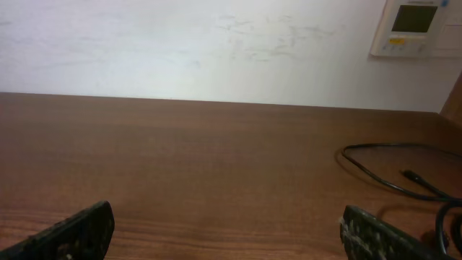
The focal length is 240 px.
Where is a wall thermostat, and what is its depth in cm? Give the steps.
Position in the image: (411, 24)
Edges: (377, 28), (440, 28)
Size in pixels = 440 - 377 = 63 px
Physical size ≈ 14.3 cm
Depth = focal length · physical size / size in pixels = 240 · 14.3 / 63 = 54.5 cm
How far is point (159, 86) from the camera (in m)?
0.61
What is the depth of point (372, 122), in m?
0.57
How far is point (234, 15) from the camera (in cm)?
52.8
